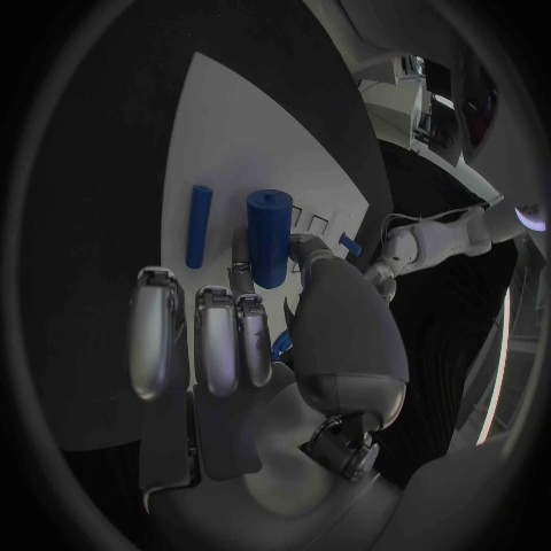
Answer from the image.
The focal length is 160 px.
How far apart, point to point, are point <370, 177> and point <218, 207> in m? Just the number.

0.32

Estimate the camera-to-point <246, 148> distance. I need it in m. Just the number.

0.11

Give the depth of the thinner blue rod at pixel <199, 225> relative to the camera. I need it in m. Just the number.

0.10

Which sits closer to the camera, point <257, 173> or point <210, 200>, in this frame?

point <210, 200>

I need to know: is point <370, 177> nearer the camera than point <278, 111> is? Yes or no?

No

